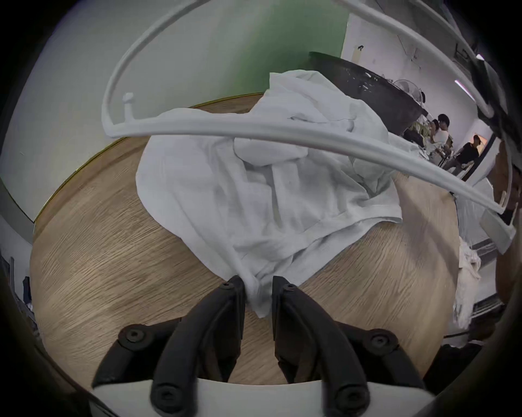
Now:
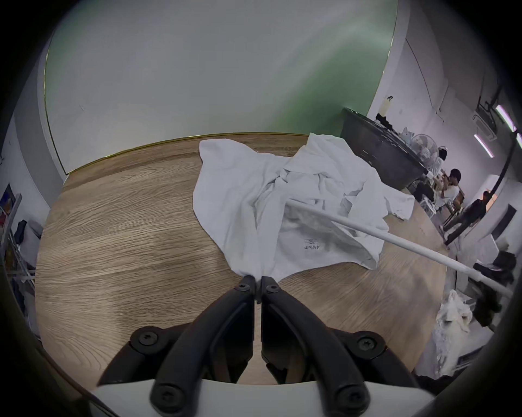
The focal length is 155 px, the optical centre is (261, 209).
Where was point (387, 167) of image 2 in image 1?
[378, 111]
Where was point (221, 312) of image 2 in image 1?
on the gripper
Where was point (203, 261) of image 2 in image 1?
[150, 298]
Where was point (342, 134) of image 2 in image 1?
hidden
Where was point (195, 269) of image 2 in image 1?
[145, 309]
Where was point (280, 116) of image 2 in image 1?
[233, 75]
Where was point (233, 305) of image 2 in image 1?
on the gripper
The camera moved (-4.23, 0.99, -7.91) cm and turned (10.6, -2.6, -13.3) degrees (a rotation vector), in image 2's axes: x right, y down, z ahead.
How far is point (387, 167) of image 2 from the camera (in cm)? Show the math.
Same point in image 1: (378, 111)
Lens distortion: too large to triangulate
Estimated depth ≈ 32.3 cm
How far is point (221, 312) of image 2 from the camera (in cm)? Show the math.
Same point in image 1: it moves with the camera, so can't triangulate
Estimated depth ≈ 6.2 cm
